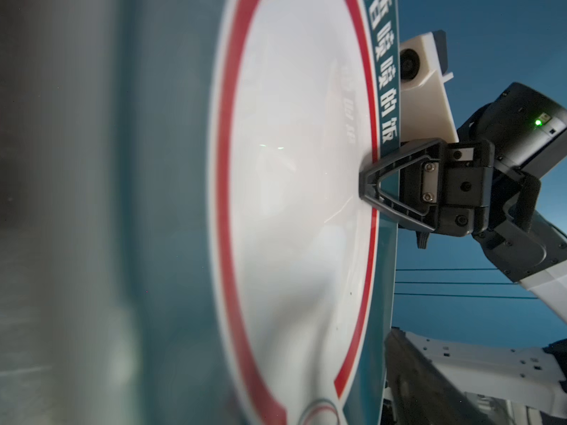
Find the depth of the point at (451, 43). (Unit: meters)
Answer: The depth is 0.517 m.
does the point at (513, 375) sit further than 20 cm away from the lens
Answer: Yes
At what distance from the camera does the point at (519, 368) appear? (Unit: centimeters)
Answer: I'd estimate 31.5 cm.
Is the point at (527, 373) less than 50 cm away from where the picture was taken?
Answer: Yes
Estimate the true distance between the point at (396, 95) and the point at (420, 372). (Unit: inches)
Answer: approx 6.2 in
